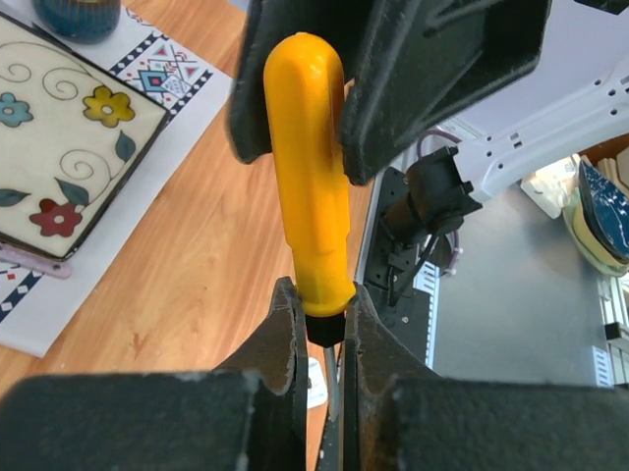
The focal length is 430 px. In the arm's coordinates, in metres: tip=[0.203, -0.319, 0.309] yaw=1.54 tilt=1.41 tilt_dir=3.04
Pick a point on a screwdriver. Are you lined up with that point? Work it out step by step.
Screwdriver: pixel (304, 69)
Where the gripper would land if it went straight down: (182, 401)
Offset right in the picture: about -0.039 m (as if seen from straight overhead; perspective puts the point's pixel right of the landing spot)
Offset up in the picture: about 0.014 m
Picture right, in the arm's axes = (cos(yaw), sin(yaw)) = (cos(1.54), sin(1.54)) = (0.031, 1.000)
Picture up, in the arm's axes = (-sin(yaw), cos(yaw)) = (-1.000, 0.031)
Move = offset right * picture right + offset up * picture up = -0.039 * (0.031, 1.000) + 0.014 * (-1.000, 0.031) = (-0.015, -0.039) m
Target = tip + move = (0.203, -0.319) + (-0.015, -0.039) = (0.188, -0.358) m
Distance to move = sqrt((-0.015)^2 + (-0.039)^2) = 0.042 m
Lined up (within 0.02 m)? 0.042 >= 0.02, so no
